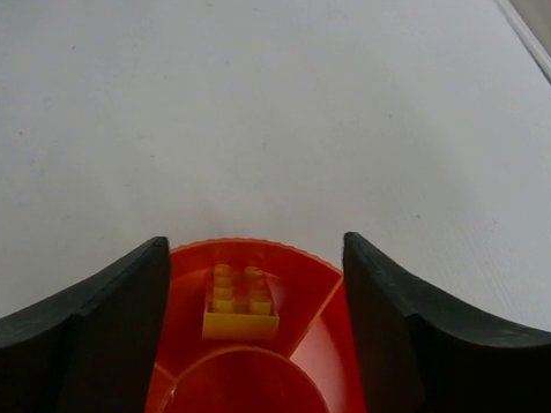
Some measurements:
the depth at the surface at column 200, row 46?
(A) 14.2cm
(B) 21.4cm
(C) 32.2cm
Answer:
(C)
From this vantage point, how far off is the surface at column 422, row 125?
(A) 17.2cm
(B) 4.6cm
(C) 8.9cm
(D) 33.3cm
Answer:
(D)
Depth estimate for the surface at column 380, row 164, please.
(A) 68.4cm
(B) 46.7cm
(C) 31.9cm
(D) 100.2cm
Answer:
(C)
Based on this photo, what's the distance between the surface at column 200, row 46 and the surface at column 453, row 154?
(A) 28.6cm
(B) 58.9cm
(C) 19.9cm
(D) 41.0cm
Answer:
(C)
What's the depth of the surface at column 453, row 135 in this frame?
(A) 33.5cm
(B) 16.5cm
(C) 67.9cm
(D) 137.6cm
Answer:
(A)
If I drew a straight line from the surface at column 35, row 125 to the surface at column 380, row 164, how long would it be?
(A) 15.4cm
(B) 23.1cm
Answer:
(B)
